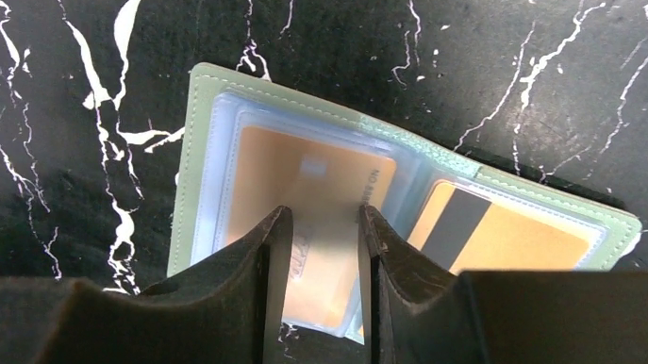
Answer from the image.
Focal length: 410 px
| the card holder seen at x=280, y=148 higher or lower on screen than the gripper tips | higher |
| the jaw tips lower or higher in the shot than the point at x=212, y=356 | higher |
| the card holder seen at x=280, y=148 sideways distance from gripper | 1.4 cm to the left |
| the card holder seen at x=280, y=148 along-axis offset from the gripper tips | 1.5 cm |
